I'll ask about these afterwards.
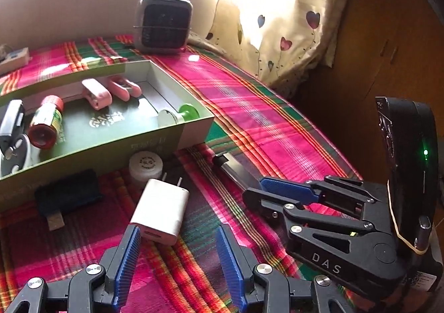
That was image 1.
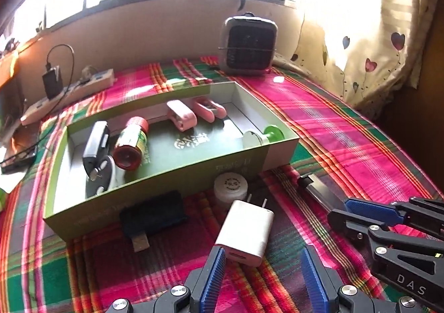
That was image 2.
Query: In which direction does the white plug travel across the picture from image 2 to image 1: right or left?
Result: left
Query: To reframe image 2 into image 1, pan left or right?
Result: right
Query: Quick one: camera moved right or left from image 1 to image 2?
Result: left
